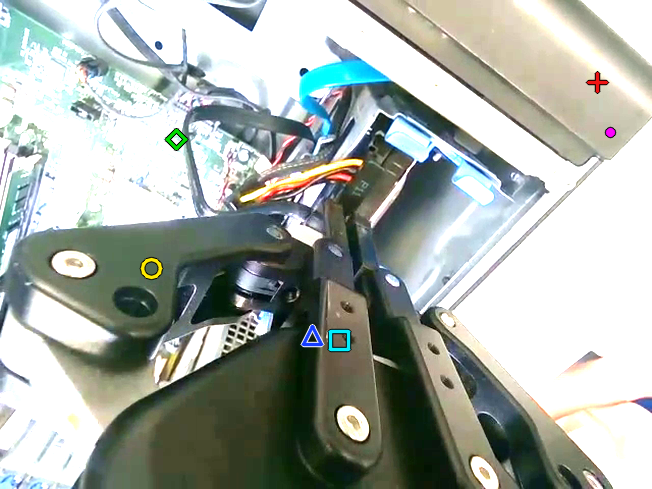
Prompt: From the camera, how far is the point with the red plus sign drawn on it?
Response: Depth: 12.6 cm.

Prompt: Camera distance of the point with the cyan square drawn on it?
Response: About 8.4 cm from the camera.

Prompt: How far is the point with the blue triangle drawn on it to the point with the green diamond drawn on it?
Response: About 24.4 cm.

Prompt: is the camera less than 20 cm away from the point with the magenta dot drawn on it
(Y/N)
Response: Y

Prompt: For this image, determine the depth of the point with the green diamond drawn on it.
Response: 28.7 cm, roughly.

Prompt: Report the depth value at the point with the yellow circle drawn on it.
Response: I'd say 7.9 cm.

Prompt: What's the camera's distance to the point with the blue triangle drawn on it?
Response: It's roughly 8.6 cm from the lens.

